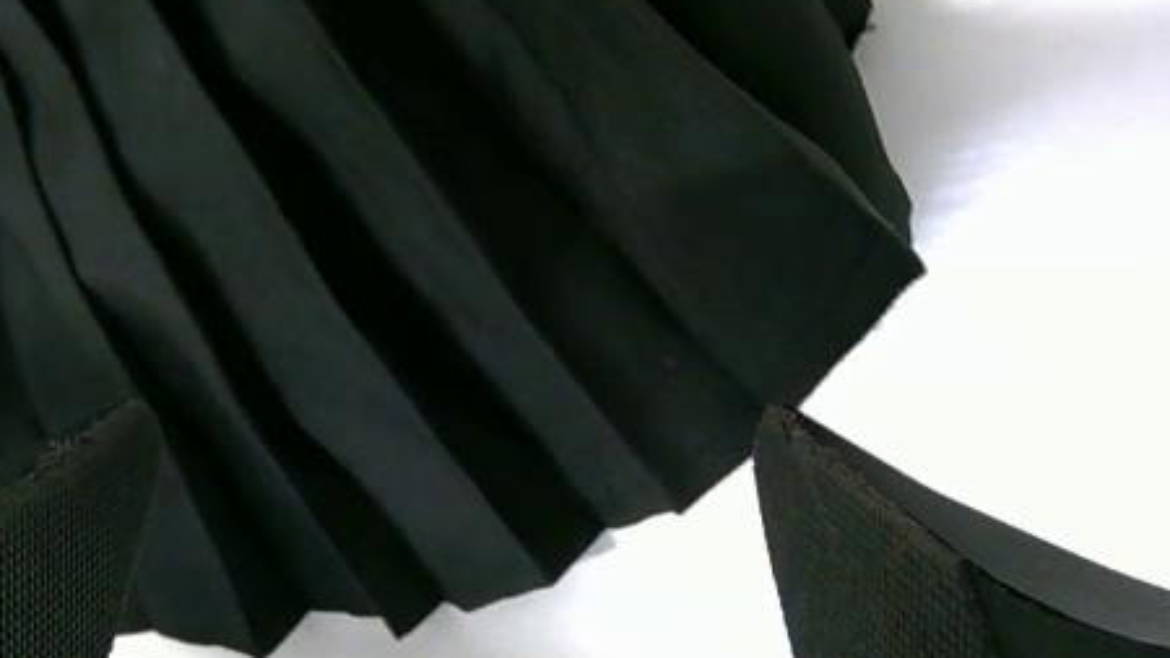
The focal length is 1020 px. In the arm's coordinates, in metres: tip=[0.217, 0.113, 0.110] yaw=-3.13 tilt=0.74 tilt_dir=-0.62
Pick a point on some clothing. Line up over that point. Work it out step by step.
Clothing: at (328, 66)
Where the gripper would land: (680, 261)
Offset right in the picture ≈ -0.092 m
Offset up in the picture ≈ 0.025 m
Picture right, in the arm's axes = (cos(yaw), sin(yaw)) = (cos(-3.13), sin(-3.13)) = (-1.000, -0.012)
Picture up, in the arm's axes = (-sin(yaw), cos(yaw)) = (0.012, -1.000)
Move = offset right × picture right + offset up × picture up = -0.092 × (-1.000, -0.012) + 0.025 × (0.012, -1.000) = (0.092, -0.024) m
Target = tip + move = (0.217, 0.113) + (0.092, -0.024) = (0.309, 0.089) m
Length of the move = √(0.092² + (-0.024)²) = 0.095 m
Lined up before the move (within 0.02 m)? 0.095 ≥ 0.02, so no
